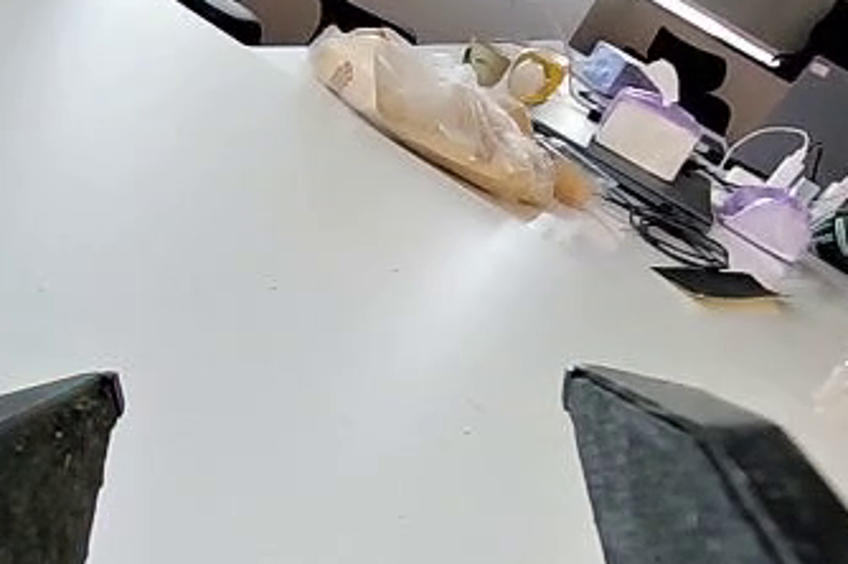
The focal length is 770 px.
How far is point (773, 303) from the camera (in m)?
0.696
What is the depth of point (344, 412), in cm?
25.7
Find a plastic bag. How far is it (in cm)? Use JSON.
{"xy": [476, 133], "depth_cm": 54.3}
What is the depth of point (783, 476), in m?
0.064
